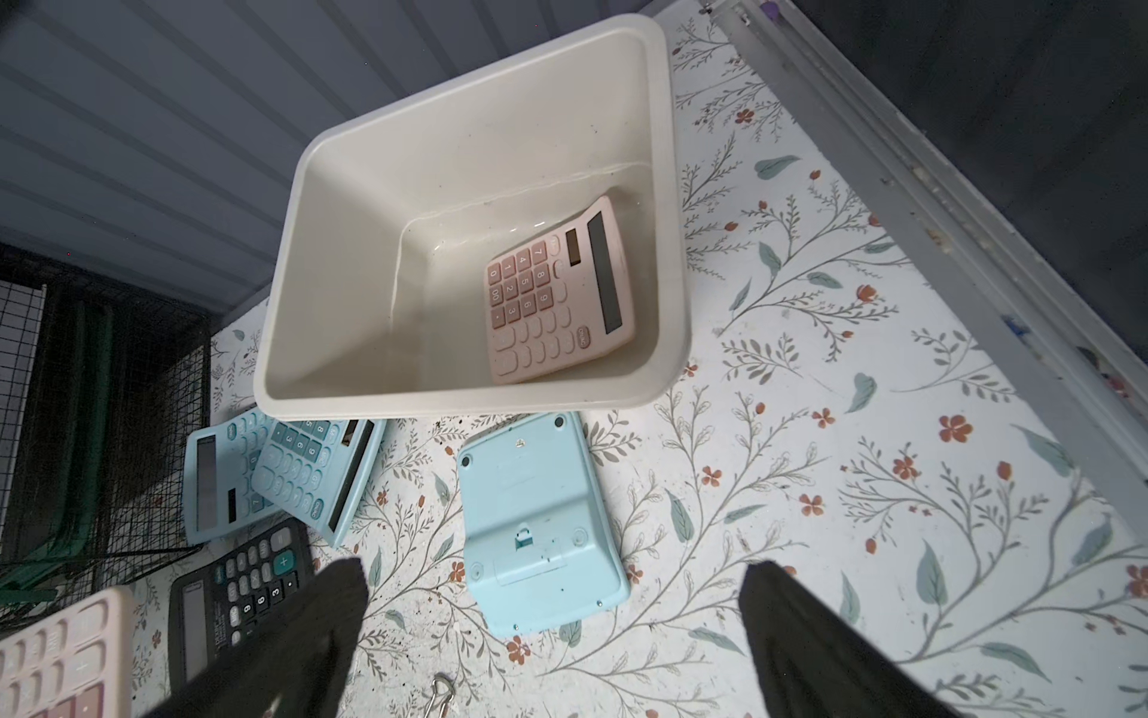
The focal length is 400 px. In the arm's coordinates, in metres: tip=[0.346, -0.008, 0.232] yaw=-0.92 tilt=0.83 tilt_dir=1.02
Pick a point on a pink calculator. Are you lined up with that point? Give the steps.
Pink calculator: at (559, 300)
Going straight down, the gripper lands at: (669, 515)
Error right in the image: about -0.077 m
Error up in the image: about 0.160 m
Image right, in the arm's axes = (cos(yaw), sin(yaw)) = (cos(-0.92), sin(-0.92)) = (0.606, -0.796)
Image up, in the arm's axes = (-sin(yaw), cos(yaw)) = (0.796, 0.606)
Move = error right * image right + error up * image up = -0.077 * (0.606, -0.796) + 0.160 * (0.796, 0.606) = (0.081, 0.158) m
Target = tip + move = (0.346, -0.008) + (0.081, 0.158) = (0.427, 0.150) m
Distance to move = sqrt(0.081^2 + 0.158^2) = 0.178 m
Lined up (within 0.02 m)? 0.178 >= 0.02, so no
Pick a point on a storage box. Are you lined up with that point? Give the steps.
Storage box: at (432, 183)
Going straight down, the gripper lands at: (669, 515)
Error right in the image: about -0.179 m
Error up in the image: about 0.259 m
Image right, in the arm's axes = (cos(yaw), sin(yaw)) = (cos(-0.92), sin(-0.92)) = (0.606, -0.796)
Image up, in the arm's axes = (-sin(yaw), cos(yaw)) = (0.796, 0.606)
Move = error right * image right + error up * image up = -0.179 * (0.606, -0.796) + 0.259 * (0.796, 0.606) = (0.098, 0.299) m
Target = tip + move = (0.346, -0.008) + (0.098, 0.299) = (0.444, 0.291) m
Distance to move = sqrt(0.098^2 + 0.299^2) = 0.315 m
Lined up (within 0.02 m)? 0.315 >= 0.02, so no
